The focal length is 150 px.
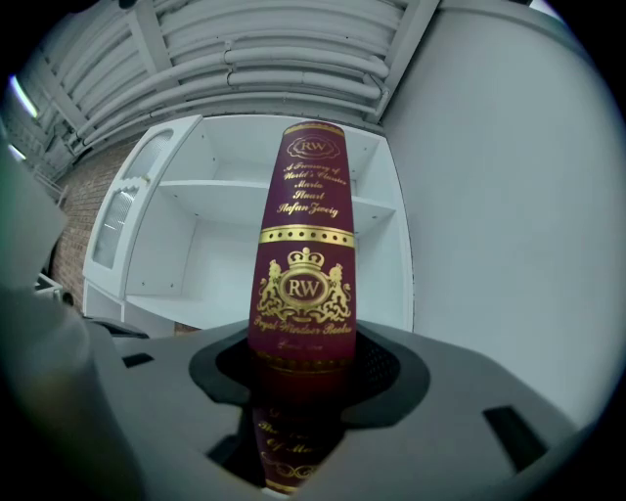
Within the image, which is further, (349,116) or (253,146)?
(349,116)

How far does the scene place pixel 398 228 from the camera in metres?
0.346

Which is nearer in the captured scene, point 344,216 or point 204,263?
point 344,216

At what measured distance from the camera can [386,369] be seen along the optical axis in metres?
0.054

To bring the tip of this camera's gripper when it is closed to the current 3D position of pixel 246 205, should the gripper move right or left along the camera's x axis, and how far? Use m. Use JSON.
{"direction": "left", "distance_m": 0.183}

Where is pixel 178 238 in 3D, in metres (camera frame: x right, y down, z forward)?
(-0.463, -0.036, 0.405)

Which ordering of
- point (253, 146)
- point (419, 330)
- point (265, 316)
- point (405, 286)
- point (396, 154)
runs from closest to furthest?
point (265, 316), point (405, 286), point (253, 146), point (419, 330), point (396, 154)

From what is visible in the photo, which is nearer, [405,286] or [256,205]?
[405,286]

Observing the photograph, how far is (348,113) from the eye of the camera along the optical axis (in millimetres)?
940

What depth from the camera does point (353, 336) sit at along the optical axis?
71 mm

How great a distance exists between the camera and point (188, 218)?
0.443 m

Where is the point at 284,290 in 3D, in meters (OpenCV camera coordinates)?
(-0.013, 0.019, 0.066)

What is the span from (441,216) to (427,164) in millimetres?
289

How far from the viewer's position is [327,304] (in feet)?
0.215

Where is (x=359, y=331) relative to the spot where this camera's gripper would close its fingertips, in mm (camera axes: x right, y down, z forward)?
(34, -4, -28)

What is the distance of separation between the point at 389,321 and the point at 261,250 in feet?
1.250

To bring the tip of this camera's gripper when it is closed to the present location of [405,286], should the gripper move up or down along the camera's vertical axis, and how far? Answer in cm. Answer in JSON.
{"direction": "down", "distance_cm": 3.4}

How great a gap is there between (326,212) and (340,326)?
2.30 inches

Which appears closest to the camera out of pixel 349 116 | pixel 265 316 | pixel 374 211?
pixel 265 316

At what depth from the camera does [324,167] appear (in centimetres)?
8.7

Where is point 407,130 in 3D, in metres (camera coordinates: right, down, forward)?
(0.594, -0.744, 0.687)

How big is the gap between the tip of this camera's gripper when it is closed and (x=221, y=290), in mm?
478

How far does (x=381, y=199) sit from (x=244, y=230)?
1.613 feet

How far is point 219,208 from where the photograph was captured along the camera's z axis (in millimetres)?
414

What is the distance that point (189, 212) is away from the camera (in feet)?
1.423

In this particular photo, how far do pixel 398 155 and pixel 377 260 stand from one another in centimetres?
84.0

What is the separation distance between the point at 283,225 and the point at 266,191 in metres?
0.298
